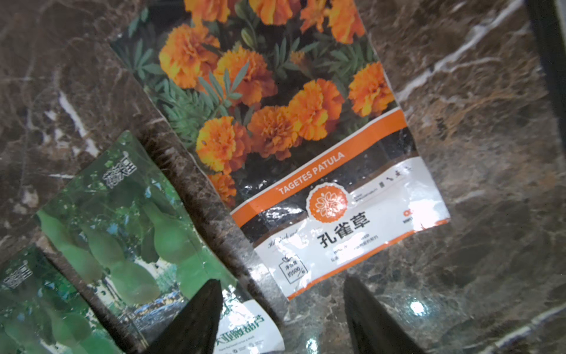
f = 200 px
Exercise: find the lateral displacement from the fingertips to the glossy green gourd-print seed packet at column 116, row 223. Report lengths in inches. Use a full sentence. The off-center distance of the glossy green gourd-print seed packet at column 116, row 223 from the gripper centerline is 4.5 inches left.
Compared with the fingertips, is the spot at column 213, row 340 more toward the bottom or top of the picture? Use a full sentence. The spot at column 213, row 340 is nearer the bottom of the picture than the fingertips.
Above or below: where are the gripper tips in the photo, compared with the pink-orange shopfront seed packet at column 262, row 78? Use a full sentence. The gripper tips appear below the pink-orange shopfront seed packet at column 262, row 78 in the photo.
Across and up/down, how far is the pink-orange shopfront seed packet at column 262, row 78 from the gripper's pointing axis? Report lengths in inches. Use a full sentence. In the gripper's own frame, pointing the fingers straight at the pink-orange shopfront seed packet at column 262, row 78 calls for a shift of 0.5 inches left and 3.3 inches up.
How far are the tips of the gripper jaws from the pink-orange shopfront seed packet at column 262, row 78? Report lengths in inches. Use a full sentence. The gap between the jaw tips and the pink-orange shopfront seed packet at column 262, row 78 is about 4.0 inches.
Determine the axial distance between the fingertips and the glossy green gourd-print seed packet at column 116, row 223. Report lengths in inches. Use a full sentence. The axial distance from the jaws to the glossy green gourd-print seed packet at column 116, row 223 is 1.7 inches.
